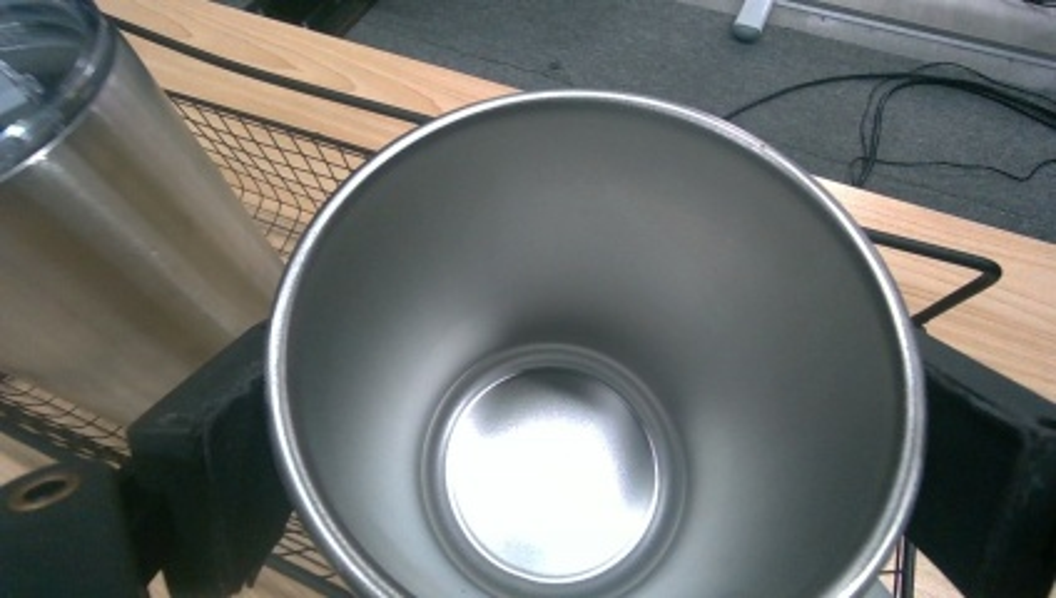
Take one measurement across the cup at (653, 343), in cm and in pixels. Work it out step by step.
True size ≈ 7.8 cm
Edge pixels: (267, 343), (915, 343)
Size in pixels = 915 − 267 = 648 px
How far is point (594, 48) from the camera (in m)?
1.364
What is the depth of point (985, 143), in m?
1.219
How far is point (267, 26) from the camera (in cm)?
38.9
